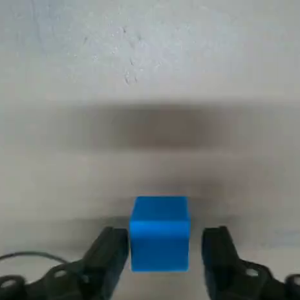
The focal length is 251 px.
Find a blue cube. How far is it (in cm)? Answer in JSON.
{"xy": [159, 232], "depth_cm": 14.0}
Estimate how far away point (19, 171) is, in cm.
16.2
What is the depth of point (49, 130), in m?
0.16
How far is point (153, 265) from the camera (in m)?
0.14
